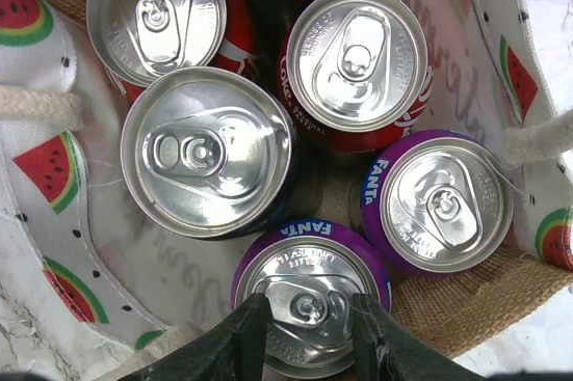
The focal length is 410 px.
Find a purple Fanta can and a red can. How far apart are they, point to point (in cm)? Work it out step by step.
Purple Fanta can: at (436, 195), depth ≈ 16.0 cm
Red can: at (355, 72), depth ≈ 15.3 cm
Offset across the image ≈ 5.6 cm
Depth offset = 16.0 - 15.3 = 0.7 cm
Straight-line distance = sqrt(offset across the image^2 + depth offset^2) = sqrt(5.6^2 + 0.7^2) = 5.6 cm
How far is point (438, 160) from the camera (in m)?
0.159
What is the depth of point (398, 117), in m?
0.159
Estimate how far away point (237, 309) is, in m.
0.125
